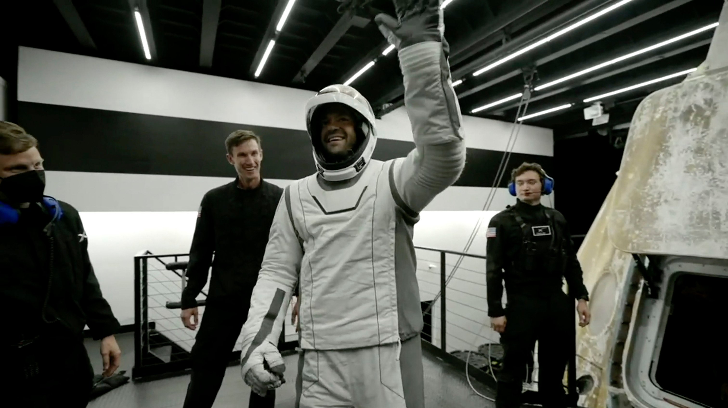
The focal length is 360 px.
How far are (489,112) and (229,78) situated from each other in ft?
17.0

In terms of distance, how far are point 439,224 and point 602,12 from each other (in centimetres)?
491

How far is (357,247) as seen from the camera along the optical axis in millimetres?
1099

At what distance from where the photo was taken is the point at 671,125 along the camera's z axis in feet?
4.65

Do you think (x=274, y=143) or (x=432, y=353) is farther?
(x=274, y=143)

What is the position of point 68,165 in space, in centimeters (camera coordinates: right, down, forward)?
(-368, -48, 443)

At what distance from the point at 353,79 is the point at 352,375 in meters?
5.19

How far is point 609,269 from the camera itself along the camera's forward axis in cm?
256

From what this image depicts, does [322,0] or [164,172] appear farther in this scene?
[164,172]

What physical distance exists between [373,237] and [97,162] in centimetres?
494

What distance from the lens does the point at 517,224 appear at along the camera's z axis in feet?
8.14

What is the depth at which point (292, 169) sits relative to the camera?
5801 mm

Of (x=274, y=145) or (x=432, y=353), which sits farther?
(x=274, y=145)

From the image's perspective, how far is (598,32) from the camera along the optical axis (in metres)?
4.30

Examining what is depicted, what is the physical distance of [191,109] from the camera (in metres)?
5.14

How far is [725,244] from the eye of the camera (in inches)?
46.0

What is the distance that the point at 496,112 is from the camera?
762 centimetres

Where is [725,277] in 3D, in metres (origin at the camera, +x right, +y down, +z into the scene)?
(1.29, 0.26, 1.27)

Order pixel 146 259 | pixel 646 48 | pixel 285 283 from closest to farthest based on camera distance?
pixel 285 283, pixel 146 259, pixel 646 48

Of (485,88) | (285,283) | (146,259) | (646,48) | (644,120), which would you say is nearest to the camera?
(285,283)

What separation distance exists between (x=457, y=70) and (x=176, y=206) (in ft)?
14.6

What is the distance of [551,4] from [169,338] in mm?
6096

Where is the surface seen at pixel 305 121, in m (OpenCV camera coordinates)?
(-0.21, -0.30, 1.28)
